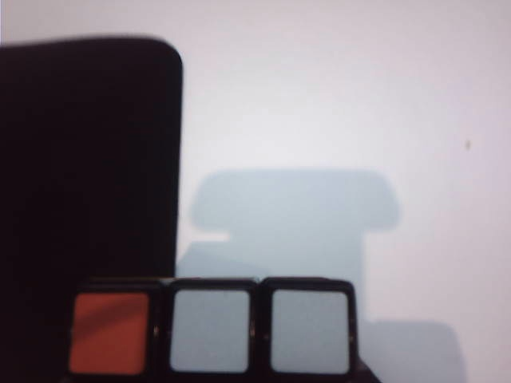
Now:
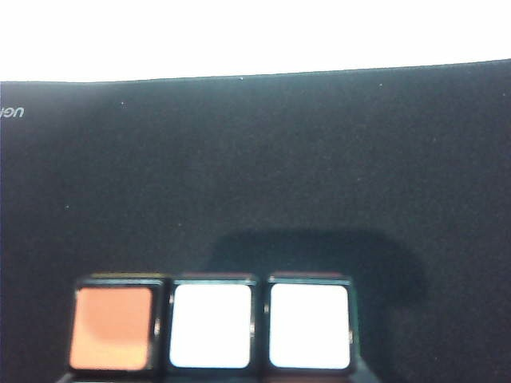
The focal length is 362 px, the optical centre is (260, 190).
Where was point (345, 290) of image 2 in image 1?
moved
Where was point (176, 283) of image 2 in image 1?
moved
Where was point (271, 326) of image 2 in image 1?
moved
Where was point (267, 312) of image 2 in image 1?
moved
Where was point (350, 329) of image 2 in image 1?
moved
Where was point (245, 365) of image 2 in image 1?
moved
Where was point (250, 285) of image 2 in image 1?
moved
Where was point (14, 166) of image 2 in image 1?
out of view
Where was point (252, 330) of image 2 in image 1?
moved
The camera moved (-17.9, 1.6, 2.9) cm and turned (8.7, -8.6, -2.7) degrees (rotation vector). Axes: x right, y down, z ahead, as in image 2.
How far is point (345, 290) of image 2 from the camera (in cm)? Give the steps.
In image 1: it moved, so can't triangulate
Depth by eye ≈ 9.1 cm
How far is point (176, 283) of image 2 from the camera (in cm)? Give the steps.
In image 1: it moved, so can't triangulate
Depth by eye ≈ 9.2 cm
